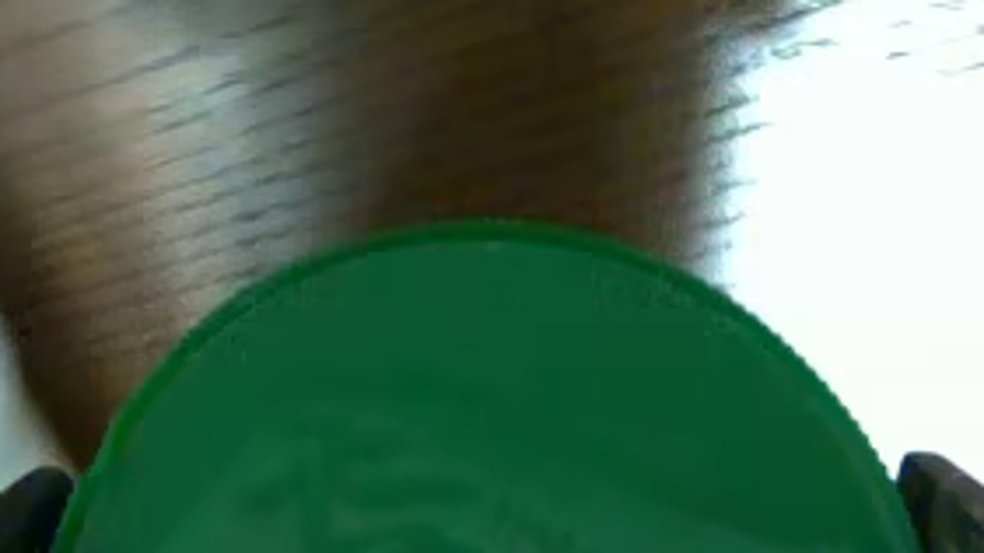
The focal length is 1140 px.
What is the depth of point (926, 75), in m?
0.111
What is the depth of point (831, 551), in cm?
7.4
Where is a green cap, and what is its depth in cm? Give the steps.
Pixel: (492, 540)
Edges: (75, 504), (898, 504)
Size in the image = 898 - 75 = 823 px
Real size ≈ 5.4 cm
Distance from the camera = focal length * real size / size in the image = 1140 * 5.4 / 823 = 7.5 cm
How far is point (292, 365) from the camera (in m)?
0.077
